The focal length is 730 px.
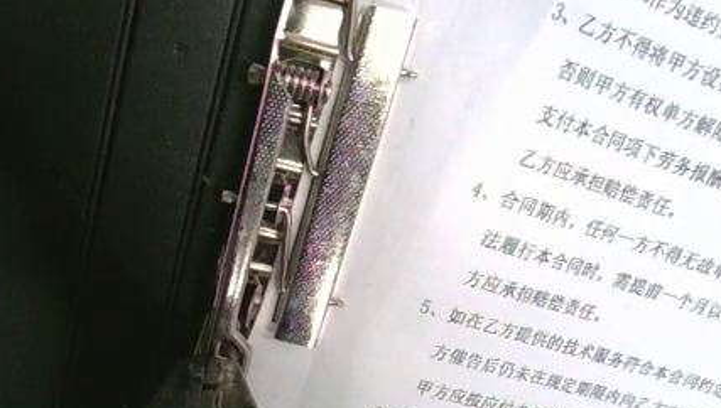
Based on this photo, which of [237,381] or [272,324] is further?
[272,324]

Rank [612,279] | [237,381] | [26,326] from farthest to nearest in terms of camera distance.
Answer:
[612,279]
[26,326]
[237,381]

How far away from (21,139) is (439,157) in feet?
0.269

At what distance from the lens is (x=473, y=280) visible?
0.525 ft

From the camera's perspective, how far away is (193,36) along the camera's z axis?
13.8cm

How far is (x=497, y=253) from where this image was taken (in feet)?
0.524

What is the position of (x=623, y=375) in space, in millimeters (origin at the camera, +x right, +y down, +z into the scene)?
(60, 40, 176)

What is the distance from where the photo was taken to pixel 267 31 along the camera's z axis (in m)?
0.141

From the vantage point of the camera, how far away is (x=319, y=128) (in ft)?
0.470

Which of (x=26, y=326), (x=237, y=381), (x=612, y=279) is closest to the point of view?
(x=237, y=381)

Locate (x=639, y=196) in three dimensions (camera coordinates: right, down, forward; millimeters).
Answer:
(57, -1, 165)

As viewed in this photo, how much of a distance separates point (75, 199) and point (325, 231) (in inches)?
1.98

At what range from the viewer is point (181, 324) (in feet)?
0.494

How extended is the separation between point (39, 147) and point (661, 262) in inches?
5.23

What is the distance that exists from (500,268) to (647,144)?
0.038m

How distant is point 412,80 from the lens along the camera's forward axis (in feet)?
0.483

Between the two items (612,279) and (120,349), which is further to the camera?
(612,279)

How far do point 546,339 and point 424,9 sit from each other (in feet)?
0.249

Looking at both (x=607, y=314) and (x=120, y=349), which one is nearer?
(x=120, y=349)

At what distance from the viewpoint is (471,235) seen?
0.516 ft

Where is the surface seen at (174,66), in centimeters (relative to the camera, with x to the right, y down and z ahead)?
(-3.5, -2.6, 13.9)

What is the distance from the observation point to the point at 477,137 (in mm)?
153

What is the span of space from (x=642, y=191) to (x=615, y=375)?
4.3 centimetres
